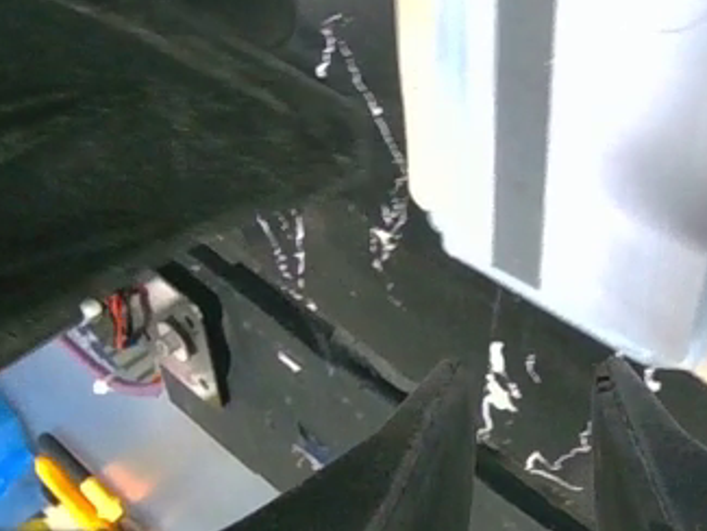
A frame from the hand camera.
<question>Find the depth of the surface at (462, 64).
a) 36 cm
b) 72 cm
c) 9 cm
d) 18 cm</question>
<answer>d</answer>
<question>Checking: how far is the surface at (253, 9) from the surface at (312, 140)?
a) 4 cm
b) 7 cm</question>
<answer>a</answer>
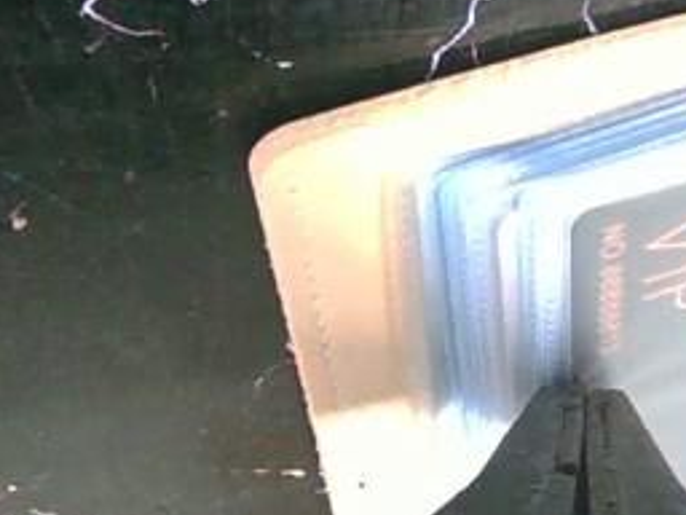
<question>Find the depth of the surface at (204, 355).
a) 14 cm
b) 25 cm</question>
<answer>a</answer>
<question>Checking: how far is the surface at (515, 481) from the surface at (277, 280)?
a) 2 cm
b) 4 cm
c) 7 cm</question>
<answer>b</answer>
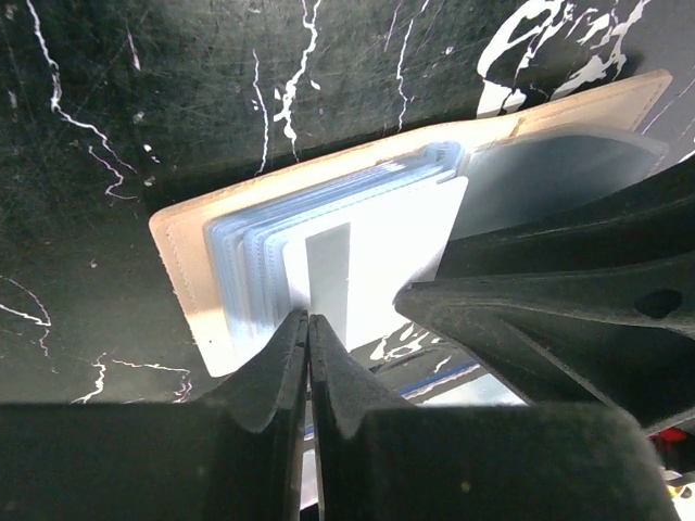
<question>Find the depth of the surface at (694, 379).
a) 7 cm
b) 13 cm</question>
<answer>b</answer>
<question>Checking: how far is the surface at (441, 156) from the surface at (694, 379)?
a) 15 cm
b) 25 cm
c) 9 cm</question>
<answer>c</answer>
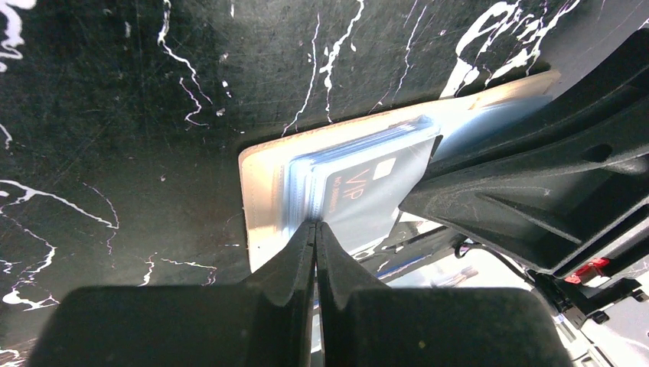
<question>Find the depth of the surface at (627, 347).
a) 33 cm
b) 48 cm
c) 15 cm
d) 22 cm</question>
<answer>a</answer>
<question>Checking: how far is the surface at (184, 329) from the surface at (262, 210)?
a) 18 cm
b) 31 cm
c) 52 cm
d) 11 cm</question>
<answer>d</answer>
